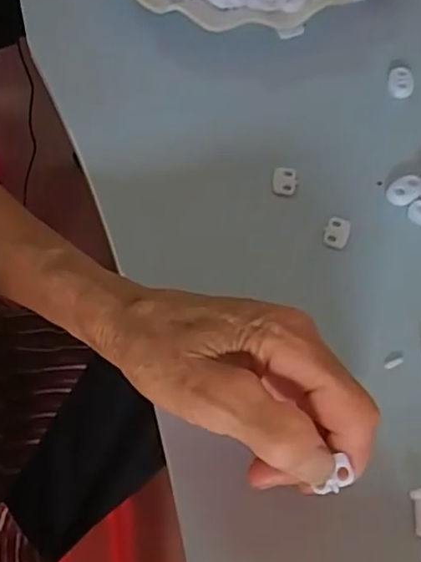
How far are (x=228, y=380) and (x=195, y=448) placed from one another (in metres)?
0.05

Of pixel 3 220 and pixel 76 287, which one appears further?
pixel 3 220

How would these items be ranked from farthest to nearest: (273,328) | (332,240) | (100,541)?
(100,541)
(332,240)
(273,328)

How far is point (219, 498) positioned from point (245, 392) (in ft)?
0.20

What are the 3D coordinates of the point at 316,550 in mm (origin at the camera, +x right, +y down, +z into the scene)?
(43, 113, 252)

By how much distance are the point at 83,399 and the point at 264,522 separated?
23.6cm

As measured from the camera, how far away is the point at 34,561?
0.40 metres

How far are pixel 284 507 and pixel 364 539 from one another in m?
0.04

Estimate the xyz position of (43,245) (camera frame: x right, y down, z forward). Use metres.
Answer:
(-0.083, -0.017, 0.288)

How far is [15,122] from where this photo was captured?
55.20 inches

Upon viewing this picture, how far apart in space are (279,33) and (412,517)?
0.952 ft

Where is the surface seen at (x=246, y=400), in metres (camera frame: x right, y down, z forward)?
(0.013, 0.044, 0.221)

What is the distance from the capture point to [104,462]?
45.4 centimetres

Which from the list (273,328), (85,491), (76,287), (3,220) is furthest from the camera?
(85,491)

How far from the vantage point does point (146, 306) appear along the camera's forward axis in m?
0.24

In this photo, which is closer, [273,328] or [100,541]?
[273,328]

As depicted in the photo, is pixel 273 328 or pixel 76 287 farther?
pixel 76 287

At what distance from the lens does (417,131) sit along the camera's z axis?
14.68 inches

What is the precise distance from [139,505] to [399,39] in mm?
718

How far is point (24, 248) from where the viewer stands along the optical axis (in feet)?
0.93

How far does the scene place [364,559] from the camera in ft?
0.83

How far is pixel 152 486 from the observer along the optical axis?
88.5 centimetres

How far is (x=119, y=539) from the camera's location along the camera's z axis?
86.7 centimetres
